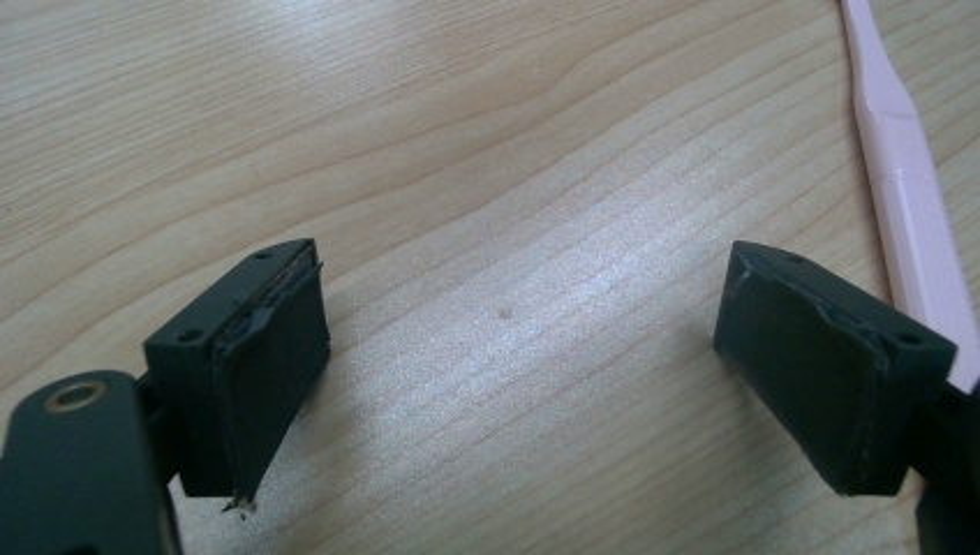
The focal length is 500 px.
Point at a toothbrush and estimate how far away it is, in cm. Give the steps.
Location: (907, 197)
Edge pixels: (875, 203), (940, 185)
Apparent size = √((940 − 875)² + (203 − 185)²) = 67 px
True size ≈ 1.6 cm
Depth = focal length × true size ÷ apparent size = 500 × 1.6 ÷ 67 = 11.9 cm
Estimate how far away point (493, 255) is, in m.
0.114
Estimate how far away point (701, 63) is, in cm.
13.9
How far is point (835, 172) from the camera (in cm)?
12.5
